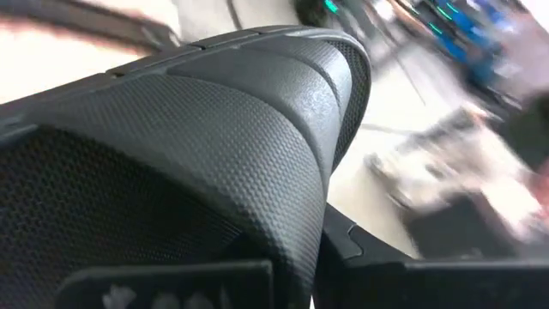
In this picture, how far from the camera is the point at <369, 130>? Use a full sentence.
The z-distance from the camera to the point at <369, 130> is 273.6 cm.

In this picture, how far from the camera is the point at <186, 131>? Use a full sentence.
The z-distance from the camera to the point at <186, 131> is 6.3 cm.

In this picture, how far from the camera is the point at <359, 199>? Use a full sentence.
The z-distance from the camera to the point at <359, 199> is 210.6 cm.

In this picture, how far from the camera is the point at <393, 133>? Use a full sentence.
The z-distance from the camera to the point at <393, 133> is 282.1 cm.

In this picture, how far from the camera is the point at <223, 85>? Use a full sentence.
The z-distance from the camera to the point at <223, 85> is 7.6 cm.

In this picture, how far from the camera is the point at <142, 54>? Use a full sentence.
The z-distance from the camera to the point at <142, 54> is 48.6 cm.

